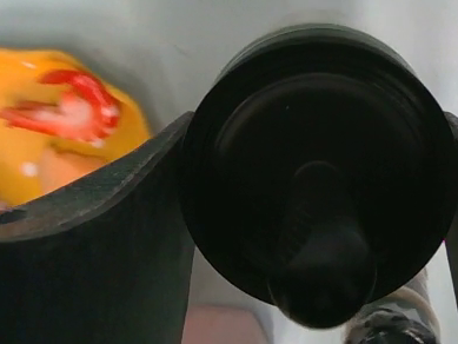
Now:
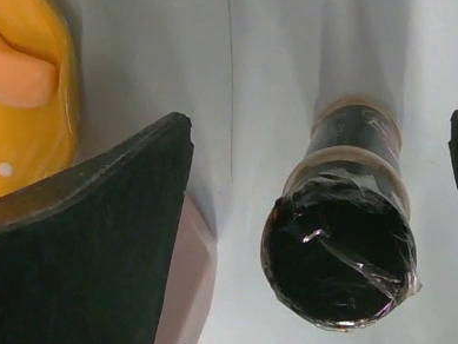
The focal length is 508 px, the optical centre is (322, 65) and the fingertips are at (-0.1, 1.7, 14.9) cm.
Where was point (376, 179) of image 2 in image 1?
[418, 311]
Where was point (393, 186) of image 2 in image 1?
[427, 315]
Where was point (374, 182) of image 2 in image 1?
[417, 313]
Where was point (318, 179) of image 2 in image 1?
[381, 312]
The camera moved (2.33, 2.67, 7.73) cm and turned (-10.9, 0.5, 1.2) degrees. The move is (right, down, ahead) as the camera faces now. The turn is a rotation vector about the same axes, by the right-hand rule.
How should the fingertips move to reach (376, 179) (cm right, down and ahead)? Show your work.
Same point in image 1: (418, 311)
Lens distortion: small
Without the rotation = (418, 311) rotated by (10.9, -0.5, -1.2) degrees = (411, 198)
Shift in x = 411 - 376 = 35 px
Pixels from centre = 411 - 322 = 89 px
Depth = (focal length · move right - pixels from centre · move ahead) / shift = (508 · 2.33 - 89 · 7.73) / 35 = (1183.64 - 687.97) / 35 = 495.67 / 35 = 14.2 cm
Right of the camera = (x - centre x) · depth / focal length = (376 - 322) · 14.2 / 508 = 1.5 cm
Down from the camera = (y - centre y) · depth / focal length = (179 - 65) · 14.2 / 508 = 3.2 cm
Offset = (right, down, depth) - fingertips = (1.5, 3.2, 14.2) - (-0.1, 1.7, 14.9) = (1.6, 1.5, -0.7) cm
Is that point where the fingertips would close? yes
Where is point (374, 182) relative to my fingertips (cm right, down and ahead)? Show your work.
Same point in image 1: (417, 313)
Lens distortion: small
Without the rotation = (417, 313) rotated by (10.9, -0.5, -1.2) degrees = (410, 200)
Shift in x = 410 - 374 = 36 px
Pixels from centre = 410 - 322 = 88 px
Depth = (focal length · move right - pixels from centre · move ahead) / shift = (508 · 2.33 - 88 · 7.73) / 36 = (1183.64 - 680.24) / 36 = 503.4 / 36 = 14.0 cm
Right of the camera = (x - centre x) · depth / focal length = (374 - 322) · 14.0 / 508 = 1.4 cm
Down from the camera = (y - centre y) · depth / focal length = (182 - 65) · 14.0 / 508 = 3.2 cm
Offset = (right, down, depth) - fingertips = (1.4, 3.2, 14.0) - (-0.1, 1.7, 14.9) = (1.5, 1.5, -0.9) cm
Is that point where the fingertips would close? yes
